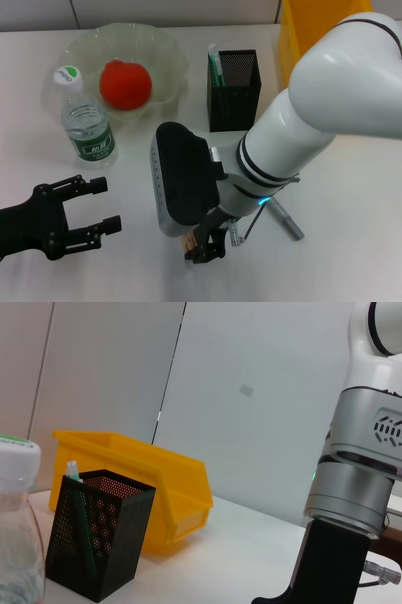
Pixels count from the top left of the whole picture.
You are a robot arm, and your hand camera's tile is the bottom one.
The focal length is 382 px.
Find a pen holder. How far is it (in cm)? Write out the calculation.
Position in the image: (97, 543)
Opposite edges: (52, 524), (142, 546)
Span in the image = √((142 - 52)² + (546 - 524)²) = 93 px
Real span ≈ 9.9 cm
Depth = focal length · real span / span in the image = 382 · 9.9 / 93 = 40.7 cm
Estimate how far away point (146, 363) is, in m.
0.834
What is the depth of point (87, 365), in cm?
66.5
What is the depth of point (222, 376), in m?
0.904
